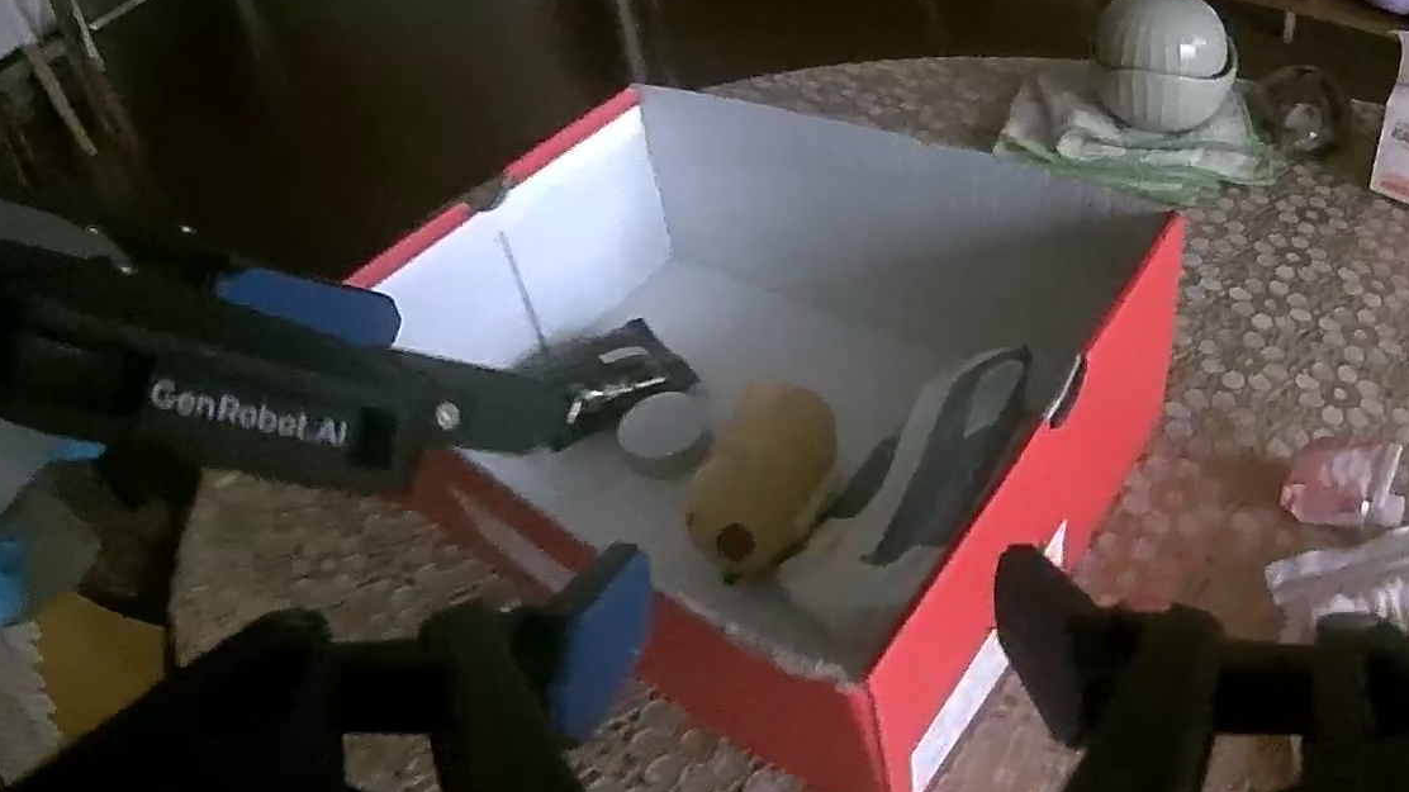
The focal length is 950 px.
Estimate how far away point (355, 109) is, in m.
2.151
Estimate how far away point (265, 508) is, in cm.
41.1
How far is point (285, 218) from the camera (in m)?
1.777
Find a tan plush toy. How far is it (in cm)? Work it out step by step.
Position in the image: (767, 480)
Edges: (717, 564), (817, 396)
Apparent size = √((817 - 717)² + (564 - 396)²) = 196 px
Real size ≈ 7.4 cm
Depth = focal length × real size / apparent size = 950 × 7.4 / 196 = 35.9 cm
